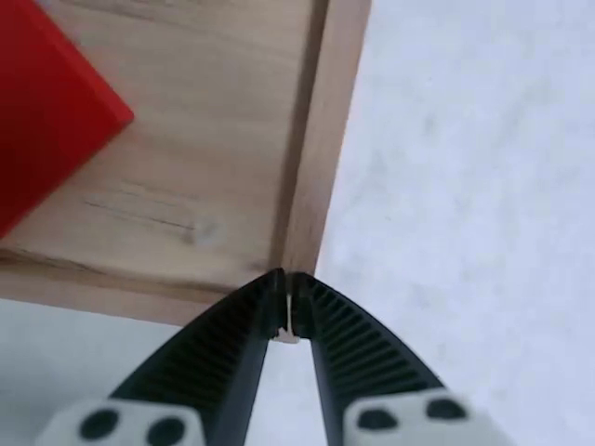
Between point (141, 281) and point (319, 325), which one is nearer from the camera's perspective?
point (319, 325)

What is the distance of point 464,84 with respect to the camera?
4.51 inches

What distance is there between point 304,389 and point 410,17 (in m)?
0.128

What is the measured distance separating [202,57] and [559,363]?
0.159 m

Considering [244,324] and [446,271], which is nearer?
[244,324]

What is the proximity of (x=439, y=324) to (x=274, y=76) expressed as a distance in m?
0.098

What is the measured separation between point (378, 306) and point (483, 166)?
56 mm

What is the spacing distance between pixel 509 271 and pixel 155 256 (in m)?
0.116

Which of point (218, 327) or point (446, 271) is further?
point (446, 271)

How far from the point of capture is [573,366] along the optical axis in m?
0.153

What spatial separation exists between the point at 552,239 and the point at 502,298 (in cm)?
2.5

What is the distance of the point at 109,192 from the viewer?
13.2 cm

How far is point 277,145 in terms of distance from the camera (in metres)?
0.125

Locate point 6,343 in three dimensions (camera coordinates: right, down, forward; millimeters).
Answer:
(-106, 42, 148)

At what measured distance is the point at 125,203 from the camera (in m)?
0.132

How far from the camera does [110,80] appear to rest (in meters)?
0.121

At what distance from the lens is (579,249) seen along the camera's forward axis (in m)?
0.135

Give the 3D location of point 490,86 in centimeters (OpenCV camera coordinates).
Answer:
(5.0, -3.7, 11.5)

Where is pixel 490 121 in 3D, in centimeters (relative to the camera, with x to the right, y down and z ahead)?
(5.1, -2.9, 11.8)

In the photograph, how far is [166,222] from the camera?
5.27 inches

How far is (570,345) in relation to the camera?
14.9cm
